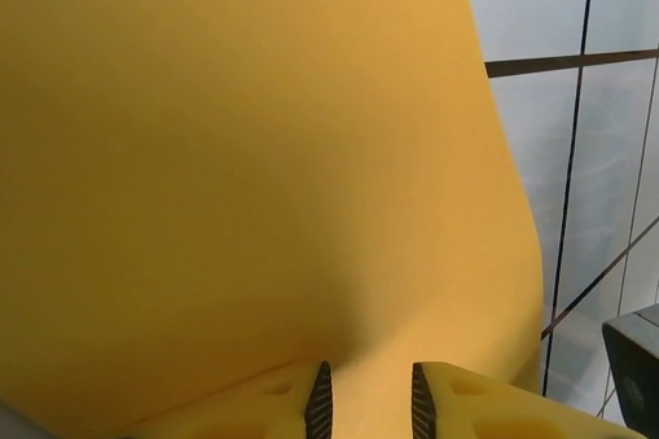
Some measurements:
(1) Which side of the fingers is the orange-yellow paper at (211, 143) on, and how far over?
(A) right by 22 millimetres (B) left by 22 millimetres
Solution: B
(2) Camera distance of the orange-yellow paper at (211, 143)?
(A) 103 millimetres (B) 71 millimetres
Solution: B
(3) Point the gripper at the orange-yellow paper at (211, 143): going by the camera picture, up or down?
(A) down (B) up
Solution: B
